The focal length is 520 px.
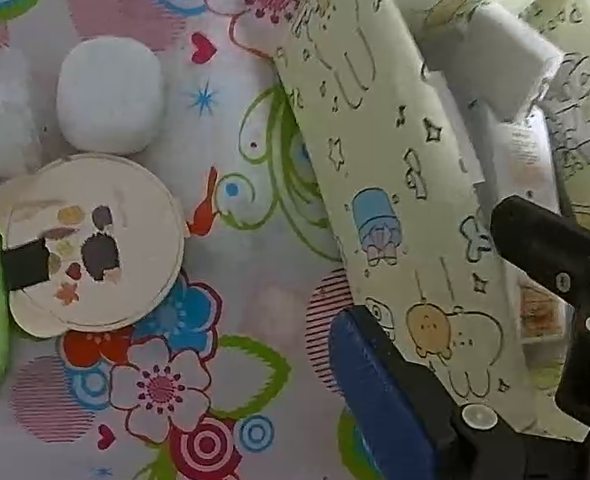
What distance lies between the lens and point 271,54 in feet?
0.802

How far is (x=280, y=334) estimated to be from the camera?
0.222 metres

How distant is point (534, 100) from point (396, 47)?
12.4 cm

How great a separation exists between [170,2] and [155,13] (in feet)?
0.035

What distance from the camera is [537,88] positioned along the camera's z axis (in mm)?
224

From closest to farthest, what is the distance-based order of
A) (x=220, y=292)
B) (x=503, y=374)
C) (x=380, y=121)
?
(x=503, y=374), (x=380, y=121), (x=220, y=292)

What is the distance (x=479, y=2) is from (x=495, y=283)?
148mm

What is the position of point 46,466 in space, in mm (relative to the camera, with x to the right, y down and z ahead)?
(-94, 98, 181)

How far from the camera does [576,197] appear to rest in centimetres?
25.8

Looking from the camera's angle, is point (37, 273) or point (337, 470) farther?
point (337, 470)

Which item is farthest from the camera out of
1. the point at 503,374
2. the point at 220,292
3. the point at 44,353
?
the point at 220,292

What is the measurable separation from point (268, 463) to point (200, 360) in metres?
0.055

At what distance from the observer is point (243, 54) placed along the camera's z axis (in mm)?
240

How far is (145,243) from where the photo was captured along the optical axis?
20.1 cm

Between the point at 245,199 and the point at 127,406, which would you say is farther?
the point at 245,199

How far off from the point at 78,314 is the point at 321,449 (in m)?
0.120

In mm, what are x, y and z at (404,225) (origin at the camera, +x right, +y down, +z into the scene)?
(37, -4, 170)

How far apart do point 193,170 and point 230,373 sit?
0.292 ft

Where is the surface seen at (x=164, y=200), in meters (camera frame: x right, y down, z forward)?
(-0.053, -0.016, 0.207)

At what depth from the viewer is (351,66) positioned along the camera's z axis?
17.3 cm

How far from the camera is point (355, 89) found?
0.174 m

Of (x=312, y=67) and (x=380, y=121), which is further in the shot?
(x=312, y=67)

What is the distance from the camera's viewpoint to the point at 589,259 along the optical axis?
11.6 centimetres
